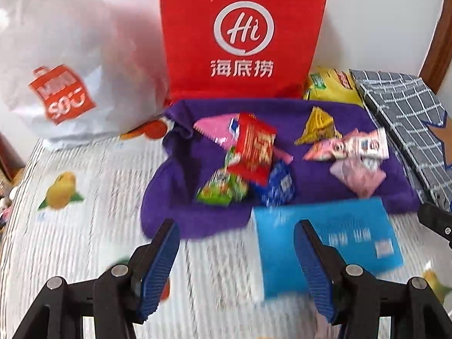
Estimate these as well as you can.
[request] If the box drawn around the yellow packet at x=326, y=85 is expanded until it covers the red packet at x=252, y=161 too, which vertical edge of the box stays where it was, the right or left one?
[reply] Right.
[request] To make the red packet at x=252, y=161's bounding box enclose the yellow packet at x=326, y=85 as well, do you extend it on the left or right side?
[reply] Right.
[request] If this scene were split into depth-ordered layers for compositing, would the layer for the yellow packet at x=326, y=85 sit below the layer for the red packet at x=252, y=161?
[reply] Yes.
